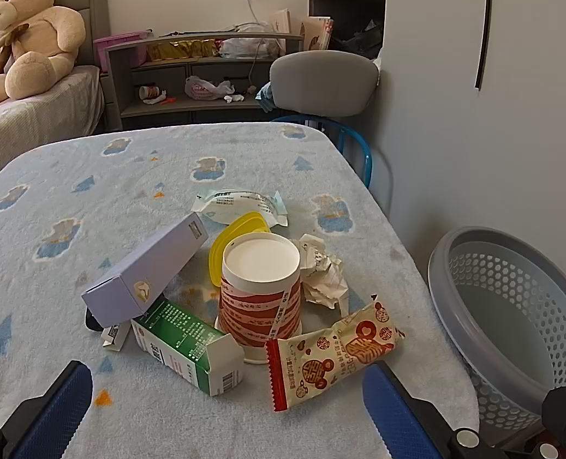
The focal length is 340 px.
**Do you think the basket located at (514,310) or the lilac box located at (146,270) is closer to the camera?**
lilac box

**distance from camera to the spot at pixel (91,133)? Report lengths in inches.**
52.0

**which one is more distant the grey chair located at (320,80) or the blue-clothed table located at (18,247)**
grey chair

**Looking from the camera, how much further away is the large teddy bear located at (23,34) than the red snack wrapper located at (334,352)? Report lengths in inches.**
32.6

**Give an estimate of the distance between the green carton located at (190,343) and the red-and-white paper cup located at (260,290). Report lengths in inches.**
2.4

**Find the depth of the red-and-white paper cup located at (260,290). Report lengths in inches.**
8.2

**Please tell me the depth of the green carton located at (190,343) as seen from the camera. Report lengths in inches.**
8.2

